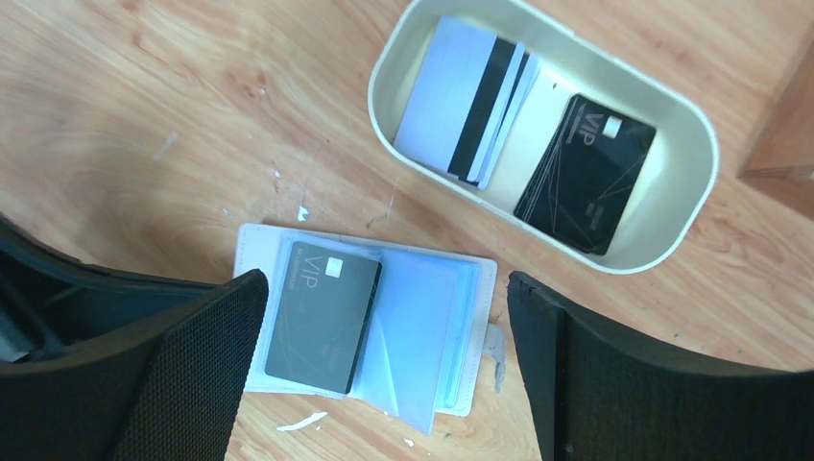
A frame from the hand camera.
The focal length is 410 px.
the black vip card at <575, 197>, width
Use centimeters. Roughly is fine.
6 centimetres.

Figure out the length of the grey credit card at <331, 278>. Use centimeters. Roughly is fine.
8 centimetres.

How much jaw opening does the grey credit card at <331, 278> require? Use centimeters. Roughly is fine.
5 centimetres.

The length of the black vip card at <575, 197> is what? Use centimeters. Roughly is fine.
9 centimetres.

